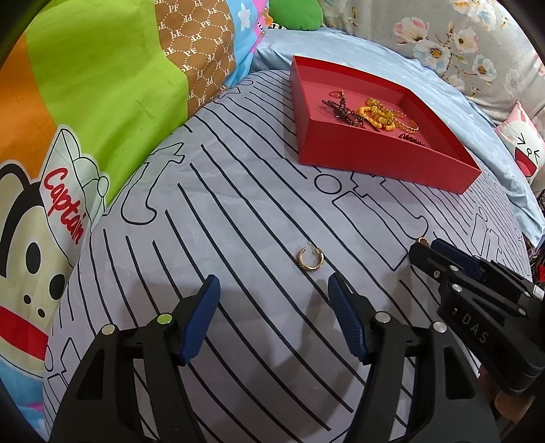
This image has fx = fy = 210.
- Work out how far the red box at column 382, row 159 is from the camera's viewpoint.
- 17.1 cm
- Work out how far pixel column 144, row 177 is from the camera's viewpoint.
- 16.0 cm
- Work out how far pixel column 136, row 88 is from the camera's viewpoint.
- 14.7 cm
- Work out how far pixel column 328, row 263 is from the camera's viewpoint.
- 13.8 cm
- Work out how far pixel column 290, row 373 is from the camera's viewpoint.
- 9.9 cm
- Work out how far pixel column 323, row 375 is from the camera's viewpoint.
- 9.9 cm
